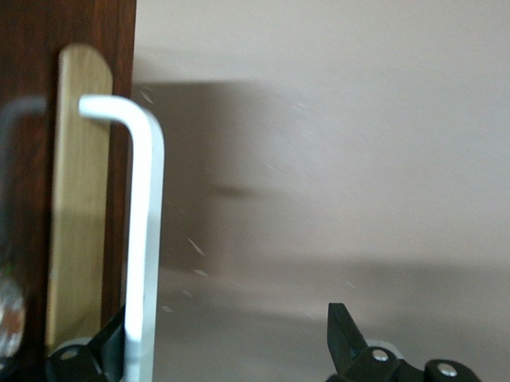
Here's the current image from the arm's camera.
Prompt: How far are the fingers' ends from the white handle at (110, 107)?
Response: The gap is 11.6 cm.

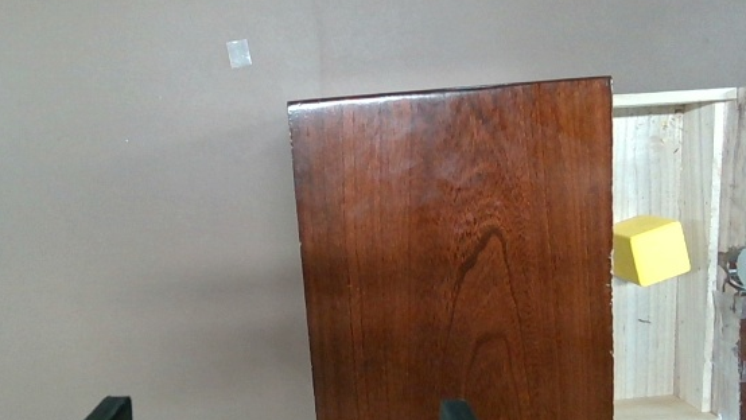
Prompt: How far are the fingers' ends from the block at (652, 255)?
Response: The gap is 43.9 cm.

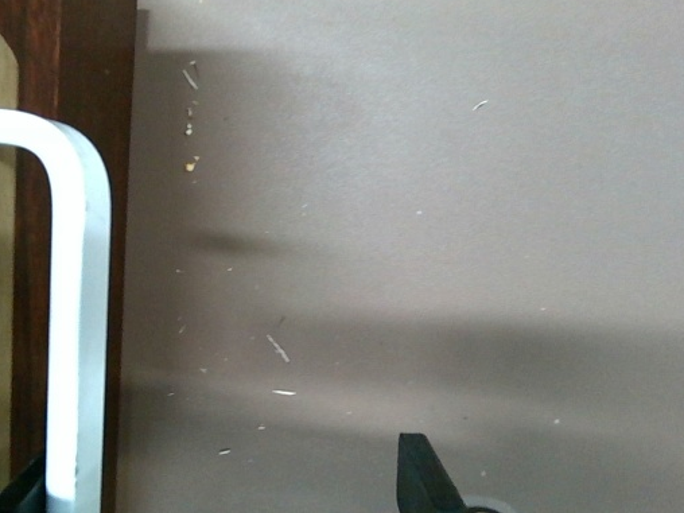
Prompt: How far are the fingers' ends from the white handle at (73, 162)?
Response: The gap is 10.1 cm.

